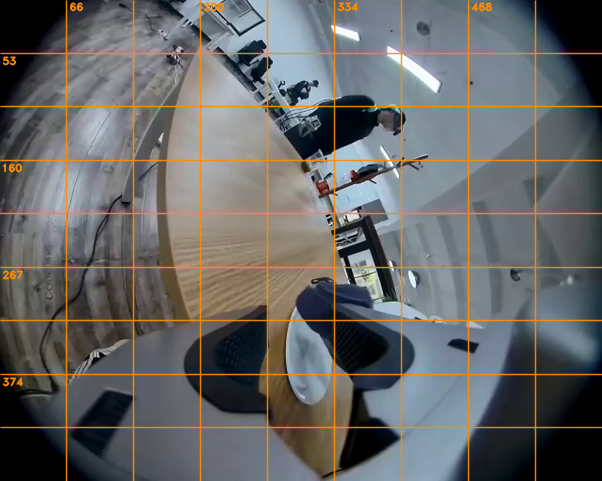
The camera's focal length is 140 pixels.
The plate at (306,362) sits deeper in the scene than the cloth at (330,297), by 3.5 cm.
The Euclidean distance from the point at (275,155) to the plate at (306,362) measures 44.1 cm.
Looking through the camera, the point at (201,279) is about 9.2 cm away.
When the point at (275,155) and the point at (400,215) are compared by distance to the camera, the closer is the point at (275,155).
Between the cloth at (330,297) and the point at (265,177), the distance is 23.1 cm.
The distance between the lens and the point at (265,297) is 14.9 cm.
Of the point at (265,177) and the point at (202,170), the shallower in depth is the point at (202,170).
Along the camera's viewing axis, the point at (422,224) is 382.4 cm out.
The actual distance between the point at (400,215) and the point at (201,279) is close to 562.5 cm.
